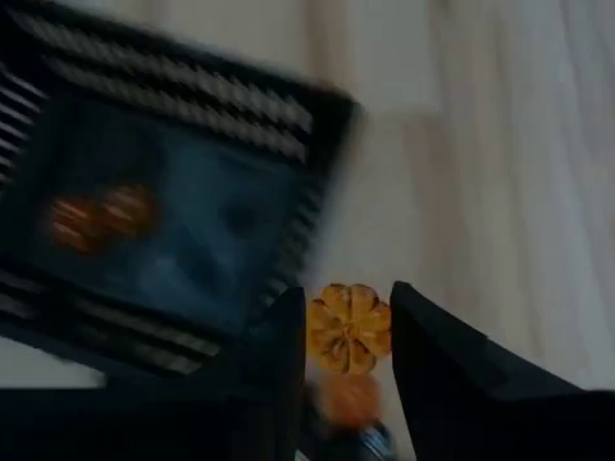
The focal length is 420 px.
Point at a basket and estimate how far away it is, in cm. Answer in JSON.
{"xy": [62, 106], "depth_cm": 19.3}
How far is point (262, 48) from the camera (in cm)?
20.5
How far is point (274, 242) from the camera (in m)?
0.187
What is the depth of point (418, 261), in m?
0.190
